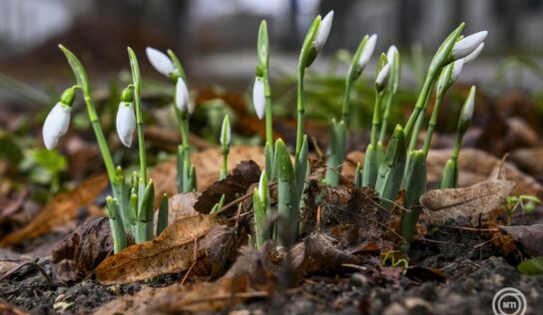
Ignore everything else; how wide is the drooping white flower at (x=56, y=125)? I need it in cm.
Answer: roughly 1.1 cm
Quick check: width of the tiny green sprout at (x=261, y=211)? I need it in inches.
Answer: It's about 0.3 in across.
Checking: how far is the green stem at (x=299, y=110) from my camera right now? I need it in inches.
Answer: 20.3 in, roughly.
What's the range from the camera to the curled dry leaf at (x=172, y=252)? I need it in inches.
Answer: That's 20.2 in.
